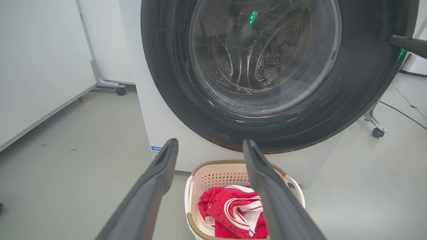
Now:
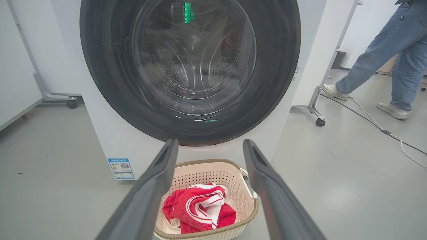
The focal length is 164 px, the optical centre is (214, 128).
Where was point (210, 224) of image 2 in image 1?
[248, 231]
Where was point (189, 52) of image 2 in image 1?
[247, 42]
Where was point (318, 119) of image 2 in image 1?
[375, 129]
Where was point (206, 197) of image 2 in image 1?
[247, 201]
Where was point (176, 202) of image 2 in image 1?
[213, 200]
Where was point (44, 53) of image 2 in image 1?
[100, 42]
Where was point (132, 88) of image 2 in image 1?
[183, 78]
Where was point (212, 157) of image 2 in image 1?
hidden
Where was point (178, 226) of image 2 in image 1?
[213, 225]
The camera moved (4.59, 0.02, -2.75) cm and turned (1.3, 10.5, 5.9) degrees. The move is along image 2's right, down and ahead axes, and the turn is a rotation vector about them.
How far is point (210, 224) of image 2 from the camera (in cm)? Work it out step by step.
Match in image 1: (248, 231)
Lens distortion: small
With the camera's turn undone = (248, 231) rotated by (-1.3, -10.5, -5.9) degrees = (228, 231)
Disparity in x = 228 - 210 = 18 px
Pixels from centre = 228 - 214 = 14 px
Depth = (focal length × move right - pixels from centre × move ahead) / disparity = (164 × 4.59 - 14 × (-2.75)) / 18 = (752.76 - (-38.5)) / 18 = 791.26 / 18 = 44.0 cm
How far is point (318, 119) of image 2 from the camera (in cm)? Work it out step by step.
Match in image 1: (375, 129)
Lens distortion: too large to triangulate
Estimated depth ≈ 107.9 cm
